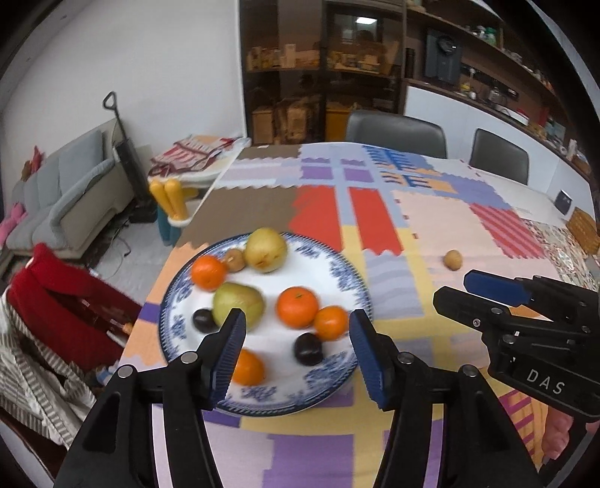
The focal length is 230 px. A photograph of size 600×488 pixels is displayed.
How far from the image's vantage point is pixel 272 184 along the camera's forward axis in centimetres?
42.3

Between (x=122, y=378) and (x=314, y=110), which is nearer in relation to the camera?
(x=122, y=378)

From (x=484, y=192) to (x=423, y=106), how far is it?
0.715 metres

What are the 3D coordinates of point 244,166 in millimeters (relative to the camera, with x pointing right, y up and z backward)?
(-122, 206, -496)

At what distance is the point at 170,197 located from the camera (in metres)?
1.038

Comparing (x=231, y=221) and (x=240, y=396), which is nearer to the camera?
(x=240, y=396)

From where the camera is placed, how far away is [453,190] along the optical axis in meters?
0.436

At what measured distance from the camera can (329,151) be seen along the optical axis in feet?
1.852

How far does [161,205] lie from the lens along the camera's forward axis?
3.583 ft

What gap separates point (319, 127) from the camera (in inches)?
43.44

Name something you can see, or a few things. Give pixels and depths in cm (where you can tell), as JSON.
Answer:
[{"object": "blue-and-white plate", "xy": [338, 270], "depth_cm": 25.5}, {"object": "patchwork tablecloth", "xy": [431, 210], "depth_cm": 36.6}, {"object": "lone brown kiwi", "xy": [453, 260], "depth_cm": 25.5}, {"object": "sofa", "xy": [64, 199]}, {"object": "small brown fruit", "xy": [234, 259], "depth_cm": 25.1}]

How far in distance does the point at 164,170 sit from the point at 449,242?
129.5cm

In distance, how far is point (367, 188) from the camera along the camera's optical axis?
0.413 metres

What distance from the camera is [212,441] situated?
135mm

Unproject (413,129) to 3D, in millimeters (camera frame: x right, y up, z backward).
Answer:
(374, 405, -595)

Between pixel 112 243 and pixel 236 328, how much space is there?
77.32 inches

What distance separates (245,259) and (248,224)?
0.321ft

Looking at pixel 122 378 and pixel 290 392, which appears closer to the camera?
pixel 122 378
